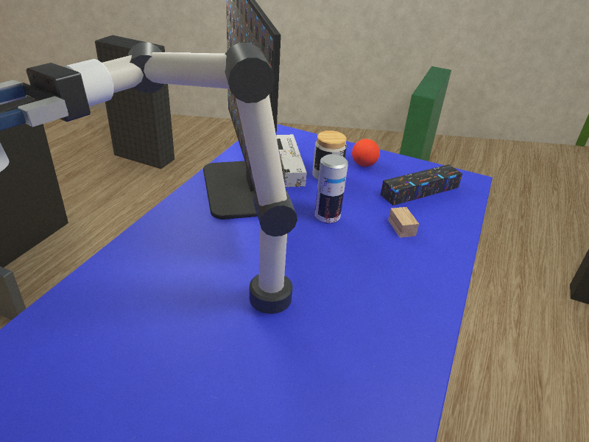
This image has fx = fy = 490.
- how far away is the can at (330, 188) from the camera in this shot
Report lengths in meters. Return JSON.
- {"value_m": 0.940}
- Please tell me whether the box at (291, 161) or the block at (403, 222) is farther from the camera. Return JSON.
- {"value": "box"}
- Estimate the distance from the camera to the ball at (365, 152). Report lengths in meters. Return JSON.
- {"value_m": 1.151}
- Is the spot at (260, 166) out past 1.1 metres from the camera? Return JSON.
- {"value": false}
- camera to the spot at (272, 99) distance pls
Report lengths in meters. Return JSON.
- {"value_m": 0.691}
